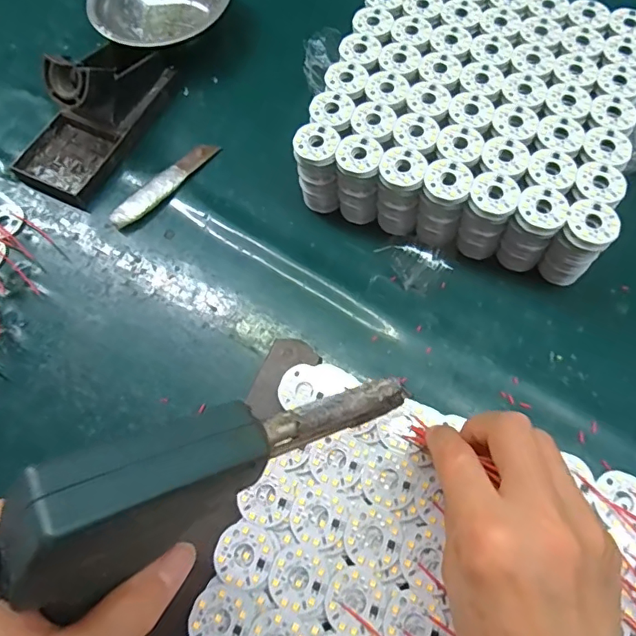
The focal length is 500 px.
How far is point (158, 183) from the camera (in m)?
0.403
